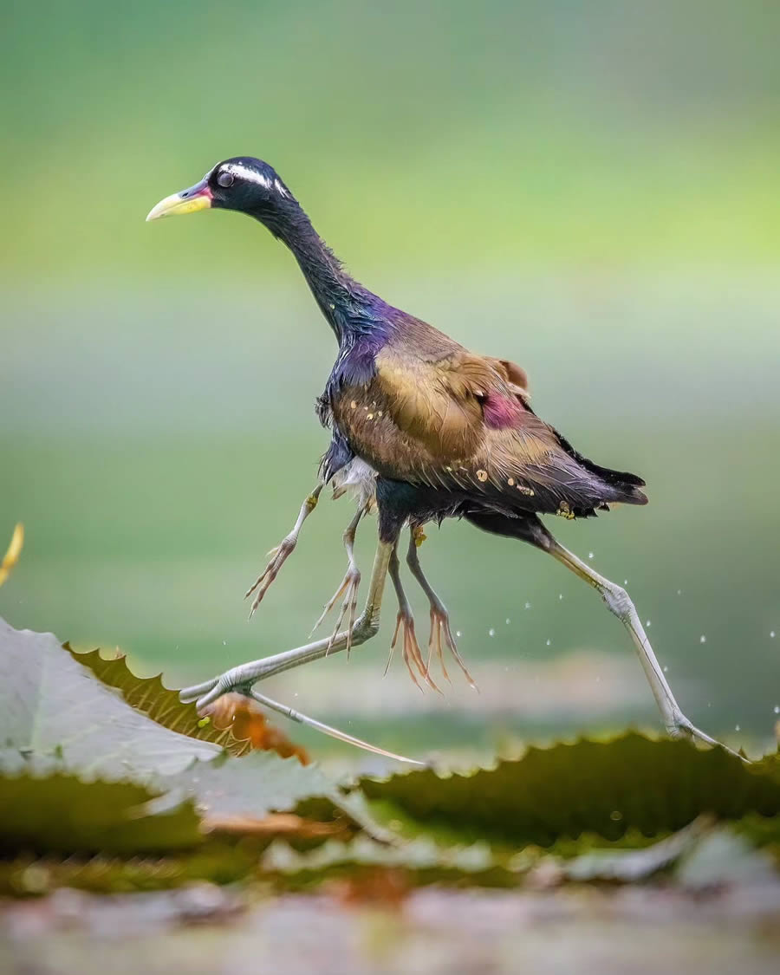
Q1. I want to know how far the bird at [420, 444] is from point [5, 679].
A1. It comes to 35.7 cm.

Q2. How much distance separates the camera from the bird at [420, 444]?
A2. Maybe 84.3 cm.

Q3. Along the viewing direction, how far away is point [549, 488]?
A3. Its depth is about 83.4 cm.

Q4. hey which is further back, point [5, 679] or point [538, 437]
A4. Point [538, 437] is deeper.

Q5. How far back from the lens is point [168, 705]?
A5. About 57.2 cm.

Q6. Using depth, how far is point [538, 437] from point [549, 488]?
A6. It comes to 3.1 cm.

